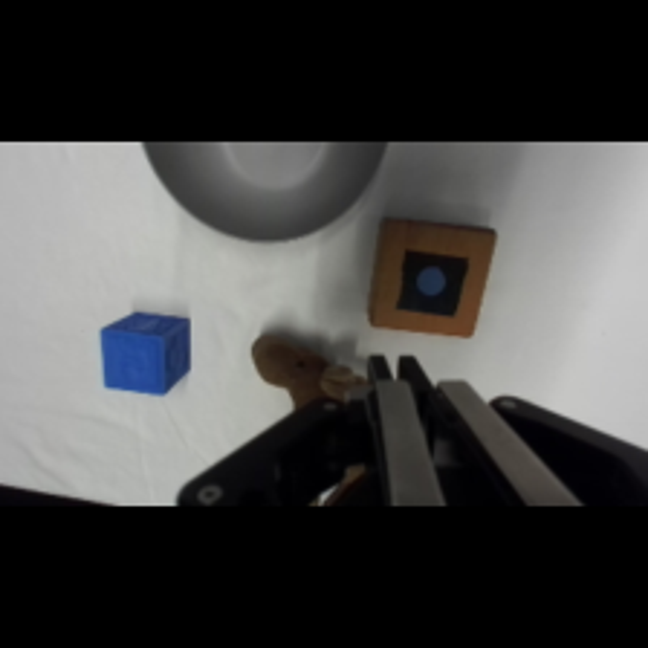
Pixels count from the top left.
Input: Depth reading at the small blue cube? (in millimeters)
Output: Estimated at 305 mm.
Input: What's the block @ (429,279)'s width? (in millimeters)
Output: 89 mm wide.
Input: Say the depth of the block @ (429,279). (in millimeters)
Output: Approximately 286 mm.
